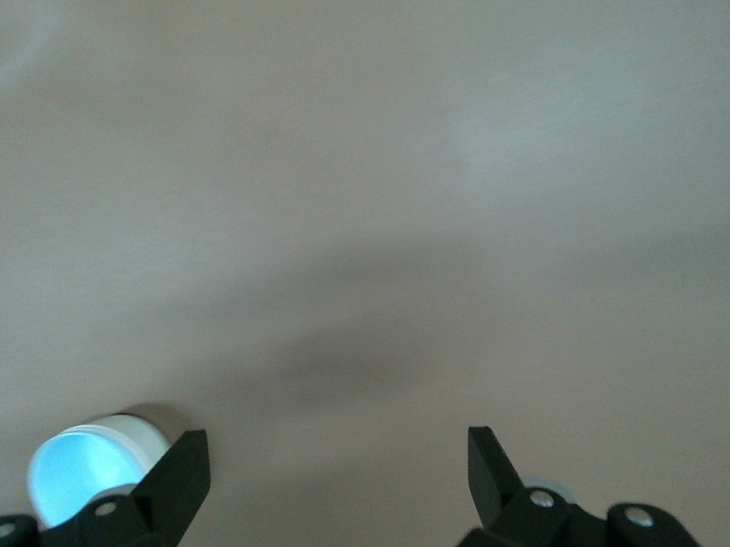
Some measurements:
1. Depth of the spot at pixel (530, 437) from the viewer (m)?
About 0.391 meters.
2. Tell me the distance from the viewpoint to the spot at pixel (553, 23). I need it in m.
0.336 meters, roughly.
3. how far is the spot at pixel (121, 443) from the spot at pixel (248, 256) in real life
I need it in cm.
Best guess: 20.9 centimeters.
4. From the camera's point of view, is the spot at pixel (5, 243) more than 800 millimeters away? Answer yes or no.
No.
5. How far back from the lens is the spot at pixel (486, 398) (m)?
The camera is 0.392 meters from the spot at pixel (486, 398).
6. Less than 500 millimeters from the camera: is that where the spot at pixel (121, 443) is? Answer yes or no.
Yes.
